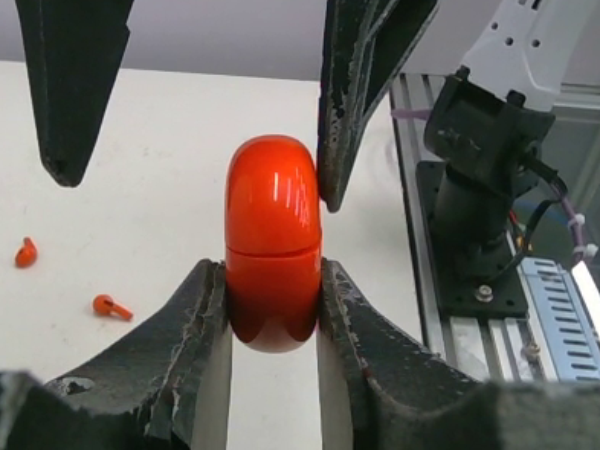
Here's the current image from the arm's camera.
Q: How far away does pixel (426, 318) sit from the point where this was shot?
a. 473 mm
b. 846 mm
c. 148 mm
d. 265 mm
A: a. 473 mm
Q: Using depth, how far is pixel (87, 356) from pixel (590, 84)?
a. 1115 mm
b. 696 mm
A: b. 696 mm
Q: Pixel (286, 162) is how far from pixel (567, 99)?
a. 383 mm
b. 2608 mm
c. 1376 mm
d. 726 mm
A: d. 726 mm
